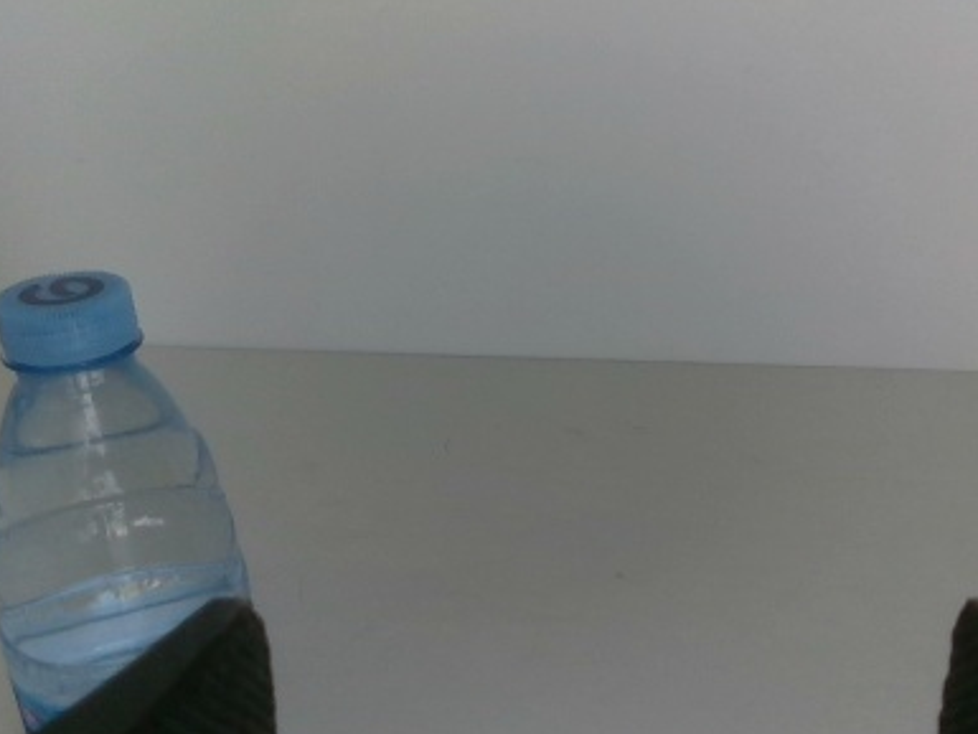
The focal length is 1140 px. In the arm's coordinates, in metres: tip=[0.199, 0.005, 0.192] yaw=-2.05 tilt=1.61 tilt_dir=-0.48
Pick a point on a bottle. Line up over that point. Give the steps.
Bottle: at (113, 549)
Where the gripper would land: below the image
Gap right in the image ~ -0.120 m
Gap up in the image ~ 0.162 m
Image right, in the arm's axes = (cos(yaw), sin(yaw)) = (cos(-2.05), sin(-2.05)) = (-0.461, -0.887)
Image up, in the arm's axes = (-sin(yaw), cos(yaw)) = (0.887, -0.461)
Move = gap right * image right + gap up * image up = -0.120 * (-0.461, -0.887) + 0.162 * (0.887, -0.461) = (0.199, 0.032) m
Goal = tip + move = (0.199, 0.005) + (0.199, 0.032) = (0.398, 0.037) m
Length of the move = sqrt(0.199**2 + 0.032**2) = 0.202 m
Lined up before the move (within 0.02 m)? 0.202 >= 0.02, so no
